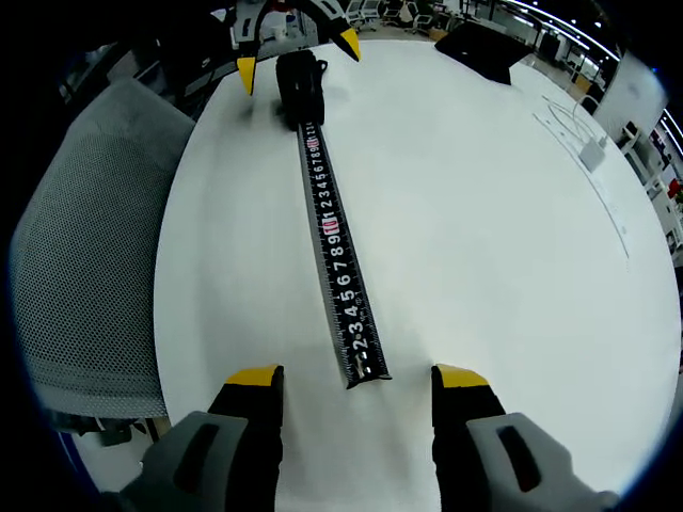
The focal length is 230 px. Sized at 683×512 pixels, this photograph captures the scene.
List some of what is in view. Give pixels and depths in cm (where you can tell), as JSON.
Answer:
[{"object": "end hook", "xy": [363, 371], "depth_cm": 11.5}, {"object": "grey mesh chair", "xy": [97, 236]}]

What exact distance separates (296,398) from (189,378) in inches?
3.65

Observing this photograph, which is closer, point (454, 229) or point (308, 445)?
point (308, 445)

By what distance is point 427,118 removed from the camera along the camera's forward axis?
0.218 m

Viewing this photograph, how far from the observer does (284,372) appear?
0.428ft

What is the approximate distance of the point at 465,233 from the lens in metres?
0.160

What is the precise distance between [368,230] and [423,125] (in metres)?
0.156

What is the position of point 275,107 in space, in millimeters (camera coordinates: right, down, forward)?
(-104, -216, 249)

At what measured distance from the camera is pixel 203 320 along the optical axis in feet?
0.477

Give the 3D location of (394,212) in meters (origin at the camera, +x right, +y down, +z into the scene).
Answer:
(0.034, -0.038, 0.169)

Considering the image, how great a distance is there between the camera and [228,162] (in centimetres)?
20.9

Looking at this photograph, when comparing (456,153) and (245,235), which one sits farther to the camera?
(456,153)

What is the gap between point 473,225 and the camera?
16.2cm

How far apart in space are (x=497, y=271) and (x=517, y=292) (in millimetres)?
24

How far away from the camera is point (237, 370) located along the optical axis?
0.431ft

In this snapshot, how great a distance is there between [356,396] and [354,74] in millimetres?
426

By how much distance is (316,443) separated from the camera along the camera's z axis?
4.40 inches
